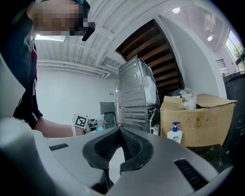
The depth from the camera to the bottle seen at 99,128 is 1.2 ft.
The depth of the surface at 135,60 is 2.8 ft.
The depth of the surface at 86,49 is 4.2 ft.
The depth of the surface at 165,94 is 6.6 ft.
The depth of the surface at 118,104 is 9.1 ft.
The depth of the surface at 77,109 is 5.5 ft.
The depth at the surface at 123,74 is 3.5 ft.
